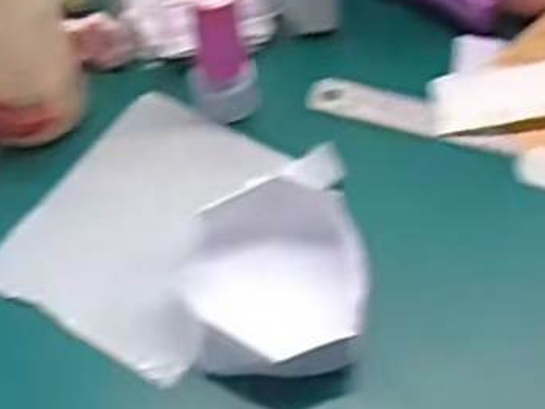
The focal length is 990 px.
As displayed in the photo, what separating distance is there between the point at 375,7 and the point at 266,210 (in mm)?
128

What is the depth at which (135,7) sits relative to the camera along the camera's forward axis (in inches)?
16.30

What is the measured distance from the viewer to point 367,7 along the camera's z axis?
421 mm

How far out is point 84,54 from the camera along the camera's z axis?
0.396 m

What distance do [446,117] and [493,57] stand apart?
3.4 centimetres

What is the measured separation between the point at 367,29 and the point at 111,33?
0.105m

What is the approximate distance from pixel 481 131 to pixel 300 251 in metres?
0.097

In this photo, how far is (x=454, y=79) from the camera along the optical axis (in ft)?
1.289

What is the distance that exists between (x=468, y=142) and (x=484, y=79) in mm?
27

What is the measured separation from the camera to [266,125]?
39.1 cm

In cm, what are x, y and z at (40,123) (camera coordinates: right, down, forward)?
(-8.7, -3.0, 37.7)

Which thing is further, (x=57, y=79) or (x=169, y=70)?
(x=169, y=70)

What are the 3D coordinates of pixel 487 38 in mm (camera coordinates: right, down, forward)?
(88, -68, 400)

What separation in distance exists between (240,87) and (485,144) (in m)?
0.097

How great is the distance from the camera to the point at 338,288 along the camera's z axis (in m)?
0.322

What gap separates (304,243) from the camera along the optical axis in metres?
0.334

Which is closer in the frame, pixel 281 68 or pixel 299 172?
pixel 299 172

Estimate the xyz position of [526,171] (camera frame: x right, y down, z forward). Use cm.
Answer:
(9.7, -1.3, 37.2)

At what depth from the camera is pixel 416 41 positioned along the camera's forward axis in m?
0.408

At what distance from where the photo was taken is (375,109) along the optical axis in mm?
391
